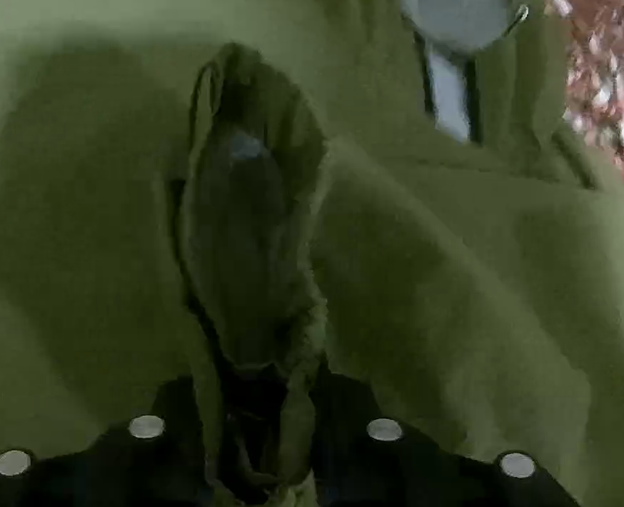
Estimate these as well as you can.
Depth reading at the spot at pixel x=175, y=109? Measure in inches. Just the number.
7
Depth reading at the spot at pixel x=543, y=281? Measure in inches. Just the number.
10
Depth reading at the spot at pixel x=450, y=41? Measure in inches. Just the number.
11
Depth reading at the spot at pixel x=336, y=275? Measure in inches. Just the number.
7
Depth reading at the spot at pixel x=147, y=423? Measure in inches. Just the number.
3
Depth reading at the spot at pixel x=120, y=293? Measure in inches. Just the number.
6
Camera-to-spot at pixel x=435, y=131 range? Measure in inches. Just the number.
9
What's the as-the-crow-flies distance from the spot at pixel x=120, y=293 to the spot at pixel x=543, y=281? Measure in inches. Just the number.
9
